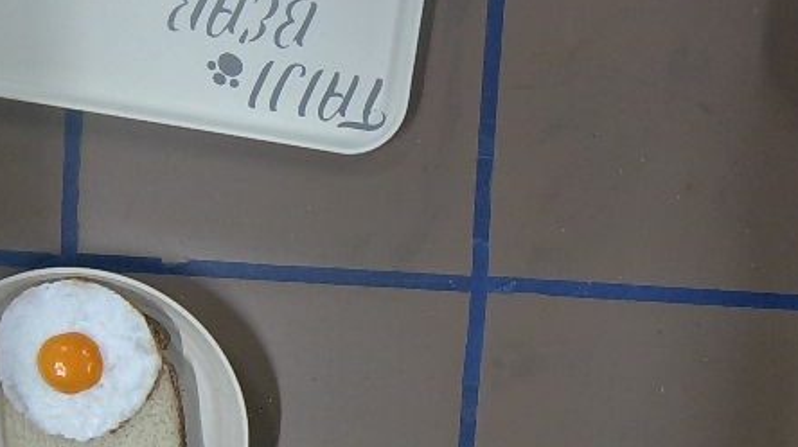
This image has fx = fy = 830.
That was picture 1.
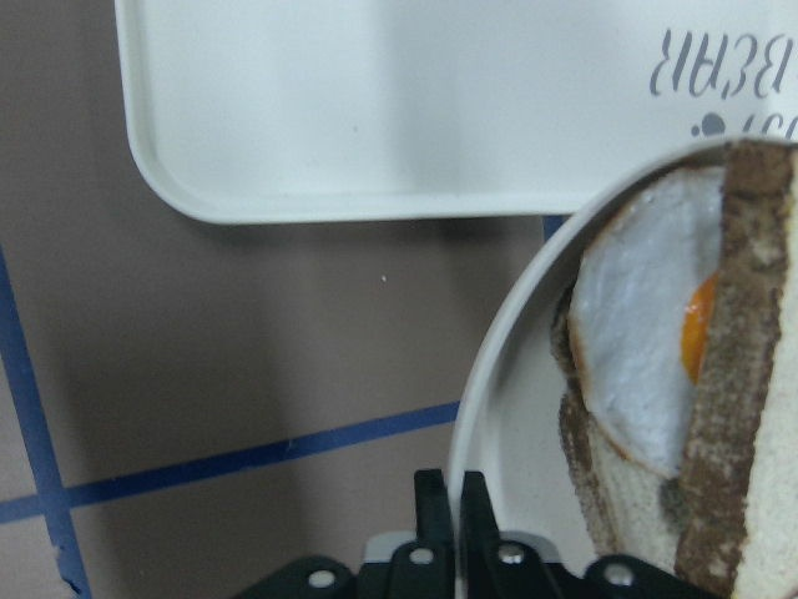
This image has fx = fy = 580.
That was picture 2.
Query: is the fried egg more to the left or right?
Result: Right.
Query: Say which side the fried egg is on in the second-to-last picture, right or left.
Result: Left.
